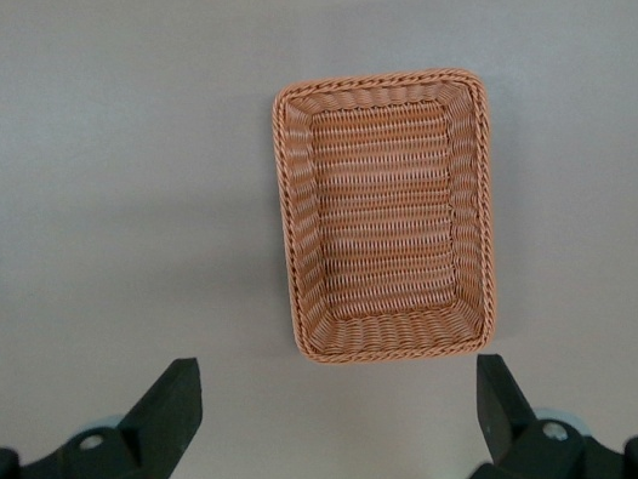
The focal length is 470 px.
Is the basket small enough across to fit a 140 millimetres opening? True or false?
Answer: false
How long is the basket, as best you can tell (millimeters)? Leave out the unit.
Answer: 340
What depth would a depth sensor at the camera report for the basket (millimeters)? Leave out the unit.
Answer: 591
